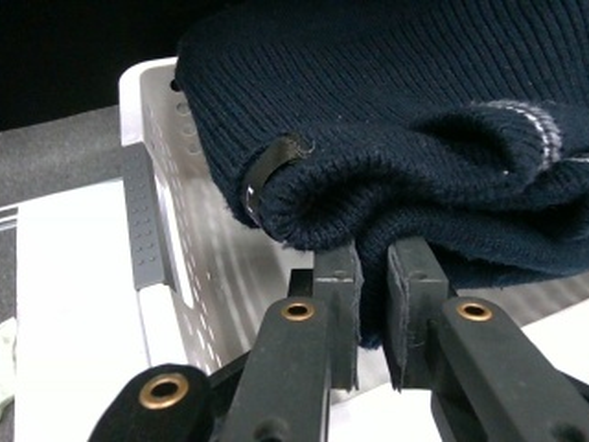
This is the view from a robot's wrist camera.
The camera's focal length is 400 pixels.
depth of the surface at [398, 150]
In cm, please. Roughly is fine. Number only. 9
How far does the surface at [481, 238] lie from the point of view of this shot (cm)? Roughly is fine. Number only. 9
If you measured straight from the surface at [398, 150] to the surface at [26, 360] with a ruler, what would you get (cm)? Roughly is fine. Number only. 22
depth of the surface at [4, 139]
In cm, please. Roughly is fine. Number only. 121
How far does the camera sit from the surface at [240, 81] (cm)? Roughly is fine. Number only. 13
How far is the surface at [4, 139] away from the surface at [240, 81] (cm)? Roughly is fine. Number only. 135
